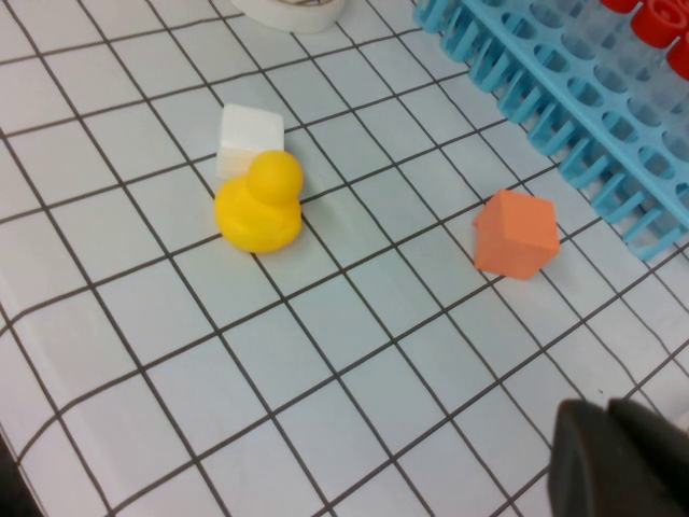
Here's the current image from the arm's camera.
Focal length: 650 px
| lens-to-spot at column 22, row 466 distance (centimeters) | 27.2 |
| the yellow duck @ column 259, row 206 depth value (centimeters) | 33.4 |
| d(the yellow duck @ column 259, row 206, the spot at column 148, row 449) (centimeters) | 12.9 |
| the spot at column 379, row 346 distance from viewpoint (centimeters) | 34.2 |
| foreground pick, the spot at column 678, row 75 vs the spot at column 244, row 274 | spot at column 244, row 274 |
